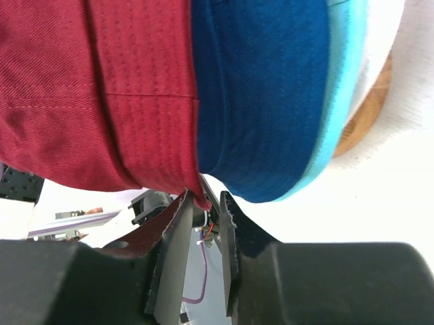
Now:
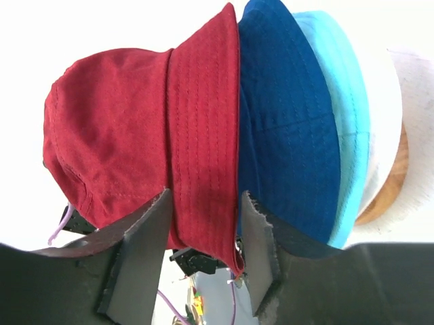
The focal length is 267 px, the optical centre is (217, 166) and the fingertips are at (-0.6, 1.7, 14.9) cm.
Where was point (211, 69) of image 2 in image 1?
out of view
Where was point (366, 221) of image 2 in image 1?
[343, 150]
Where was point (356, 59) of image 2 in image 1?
out of view
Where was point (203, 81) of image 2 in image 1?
out of view
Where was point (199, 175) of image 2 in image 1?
[137, 60]
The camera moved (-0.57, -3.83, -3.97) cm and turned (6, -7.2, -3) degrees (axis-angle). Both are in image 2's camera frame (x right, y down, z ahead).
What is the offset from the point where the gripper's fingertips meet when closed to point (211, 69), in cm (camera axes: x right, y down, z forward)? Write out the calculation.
Match in image 1: out of view, so can't triangulate
Estimated depth ≈ 15.4 cm
Right of the camera = (x - centre x) * depth / focal length = (211 - 217) * 15.4 / 267 = -0.3 cm
Down from the camera = (y - centre y) * depth / focal length = (69 - 166) * 15.4 / 267 = -5.6 cm
From the fingertips = (right, down, depth) - fingertips = (-0.3, -5.6, 15.4) - (-0.6, 1.7, 14.9) = (0.3, -7.3, 0.5) cm
If I closed now, would that point be between the fingertips? no
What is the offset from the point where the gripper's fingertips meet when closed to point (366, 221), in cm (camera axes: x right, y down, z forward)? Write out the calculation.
Match in image 1: (343, 150)
Lens distortion: small
Without the rotation = (343, 150) rotated by (-6, 7.2, 3) degrees = (387, 186)
Shift in y = 186 - 221 = -35 px
Pixels from centre = 186 - 166 = 20 px
Depth = (focal length * move down - pixels from centre * move ahead) / shift = (267 * (-3.83) - 20 * (-3.97)) / (-35) = (-1022.61 - (-79.4)) / (-35) = -943.21 / (-35) = 26.9 cm
Right of the camera ≈ 15.3 cm
Down from the camera ≈ 5.6 cm
From the fingertips = (right, down, depth) - fingertips = (15.3, 5.6, 26.9) - (-0.6, 1.7, 14.9) = (15.9, 3.9, 12.0) cm
If I closed now, would that point be between the fingertips? no
